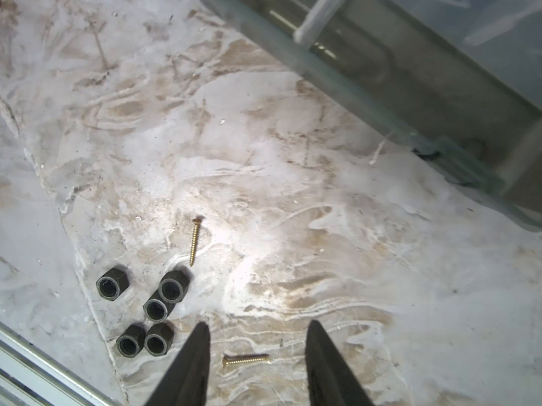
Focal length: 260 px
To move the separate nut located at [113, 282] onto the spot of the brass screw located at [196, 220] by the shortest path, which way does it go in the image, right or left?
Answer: Right.
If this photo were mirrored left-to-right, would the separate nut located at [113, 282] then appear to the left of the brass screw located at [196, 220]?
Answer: No.
